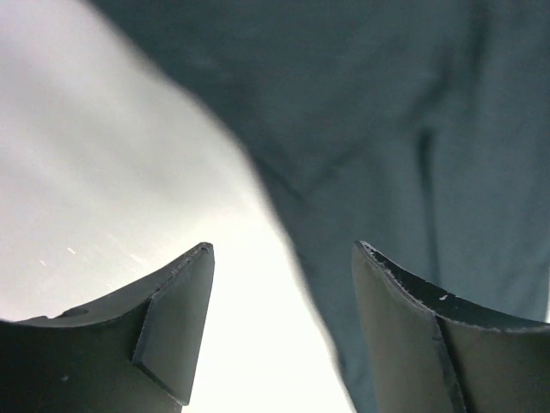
The gap from the gripper tips to the dark cloth at column 390, row 120 is around 0.114 meters.
